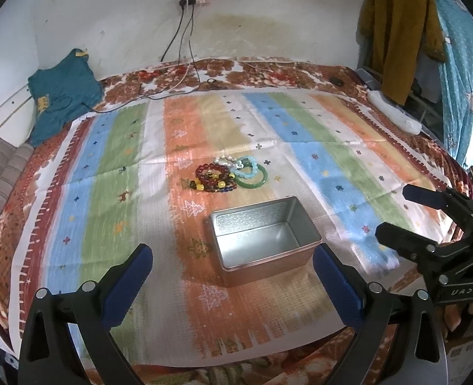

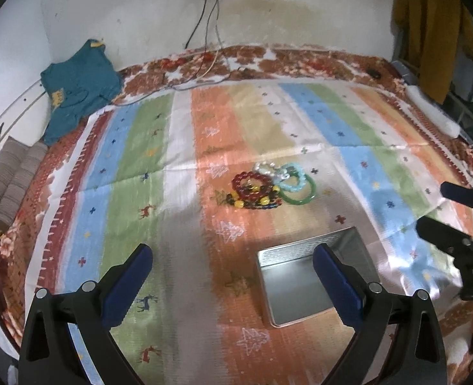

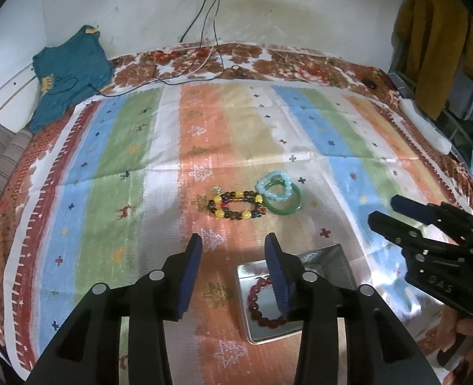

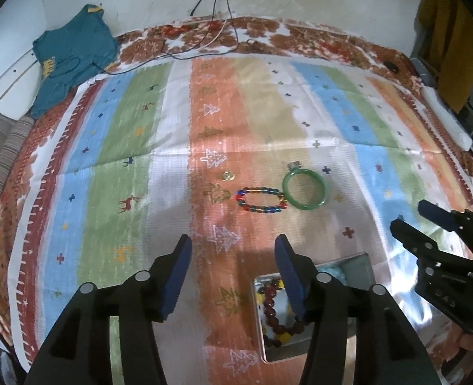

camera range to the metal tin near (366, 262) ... 18cm
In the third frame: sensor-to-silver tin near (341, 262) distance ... 22cm
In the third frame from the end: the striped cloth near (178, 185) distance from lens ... 35cm
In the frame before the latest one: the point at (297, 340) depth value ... 19cm
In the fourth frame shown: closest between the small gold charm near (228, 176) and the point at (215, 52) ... the small gold charm near (228, 176)
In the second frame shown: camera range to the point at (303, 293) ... 24cm
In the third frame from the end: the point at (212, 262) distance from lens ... 26cm
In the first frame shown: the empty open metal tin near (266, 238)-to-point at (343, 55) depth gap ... 66cm
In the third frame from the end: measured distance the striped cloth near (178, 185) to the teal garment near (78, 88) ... 75cm
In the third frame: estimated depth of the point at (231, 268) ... 26cm
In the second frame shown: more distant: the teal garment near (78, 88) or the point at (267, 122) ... the teal garment near (78, 88)
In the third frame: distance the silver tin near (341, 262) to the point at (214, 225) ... 19cm
